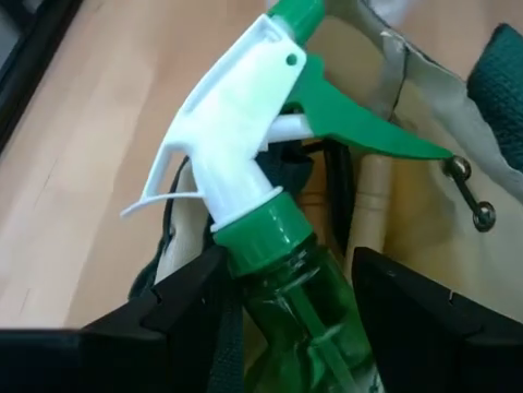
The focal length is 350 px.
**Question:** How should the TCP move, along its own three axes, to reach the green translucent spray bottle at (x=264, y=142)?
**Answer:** 0.3in left / 1.3in up / 0.9in forward

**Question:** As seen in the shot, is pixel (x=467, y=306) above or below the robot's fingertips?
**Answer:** Below

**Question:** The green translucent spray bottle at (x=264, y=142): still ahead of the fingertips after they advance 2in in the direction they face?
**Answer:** No

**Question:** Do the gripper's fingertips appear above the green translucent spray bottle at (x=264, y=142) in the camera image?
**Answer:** No

